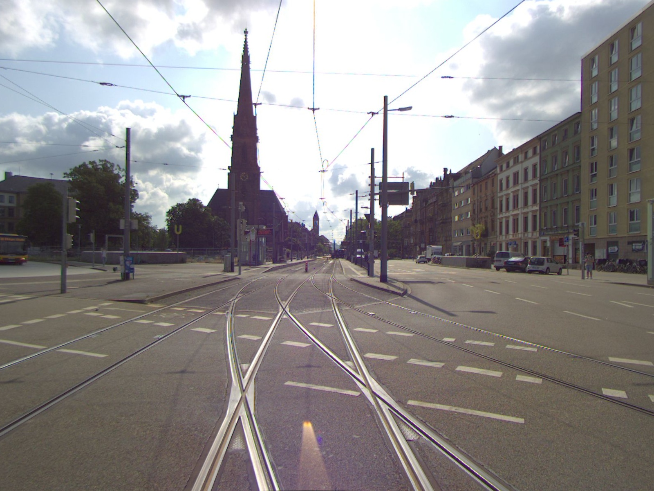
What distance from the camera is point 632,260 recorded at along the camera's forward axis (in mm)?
38446

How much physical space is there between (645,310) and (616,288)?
7.44 metres

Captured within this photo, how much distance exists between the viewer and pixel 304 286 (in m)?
18.1

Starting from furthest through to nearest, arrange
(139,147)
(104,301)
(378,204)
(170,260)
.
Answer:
(170,260) → (378,204) → (139,147) → (104,301)

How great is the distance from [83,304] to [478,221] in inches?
3018

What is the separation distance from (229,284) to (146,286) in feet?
11.5

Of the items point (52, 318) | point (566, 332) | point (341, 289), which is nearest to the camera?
point (566, 332)

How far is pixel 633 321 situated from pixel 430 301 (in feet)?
16.6

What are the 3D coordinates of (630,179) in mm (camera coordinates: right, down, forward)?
(29205, -6159, 39898)

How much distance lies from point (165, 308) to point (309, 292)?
6144 mm

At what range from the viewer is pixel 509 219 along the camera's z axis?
213 feet

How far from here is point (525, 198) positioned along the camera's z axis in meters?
60.2

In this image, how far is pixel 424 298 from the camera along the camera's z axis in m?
13.7

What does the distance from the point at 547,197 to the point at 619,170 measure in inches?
533

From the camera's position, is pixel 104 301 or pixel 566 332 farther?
pixel 104 301

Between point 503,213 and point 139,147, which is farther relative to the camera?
point 503,213

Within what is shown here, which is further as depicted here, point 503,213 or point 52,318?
point 503,213

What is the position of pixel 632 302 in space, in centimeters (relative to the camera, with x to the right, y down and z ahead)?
(918, 165, 1243)

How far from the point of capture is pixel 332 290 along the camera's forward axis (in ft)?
53.7

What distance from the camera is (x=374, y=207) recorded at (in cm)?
3106

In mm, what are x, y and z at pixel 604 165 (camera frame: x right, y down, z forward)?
(28456, -7930, 42333)

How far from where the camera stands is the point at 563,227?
49899 millimetres

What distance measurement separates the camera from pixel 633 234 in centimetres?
3833
